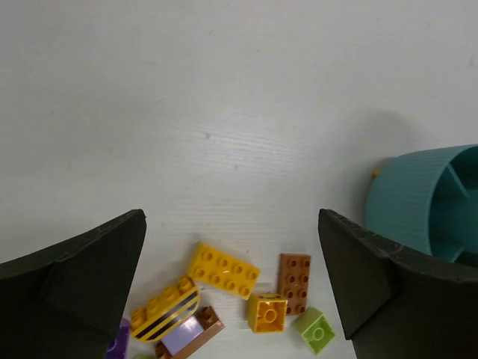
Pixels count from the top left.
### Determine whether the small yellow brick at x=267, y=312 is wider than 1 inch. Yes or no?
Yes.

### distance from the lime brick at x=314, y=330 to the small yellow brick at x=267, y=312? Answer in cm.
6 centimeters.

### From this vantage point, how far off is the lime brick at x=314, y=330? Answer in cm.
30 centimeters.

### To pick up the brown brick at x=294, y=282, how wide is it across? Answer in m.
0.03 meters.

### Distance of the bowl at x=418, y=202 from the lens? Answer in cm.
27 centimeters.

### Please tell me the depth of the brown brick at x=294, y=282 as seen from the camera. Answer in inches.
12 inches.

